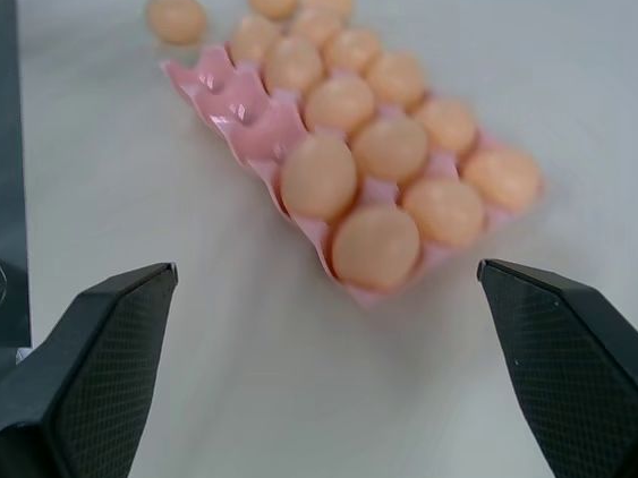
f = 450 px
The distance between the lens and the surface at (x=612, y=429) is 62 mm.
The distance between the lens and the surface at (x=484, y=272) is 106 mm.
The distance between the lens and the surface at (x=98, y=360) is 63 mm.
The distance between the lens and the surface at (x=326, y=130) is 263 mm.
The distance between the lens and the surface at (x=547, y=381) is 77 mm.
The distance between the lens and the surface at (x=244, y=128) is 264 mm.
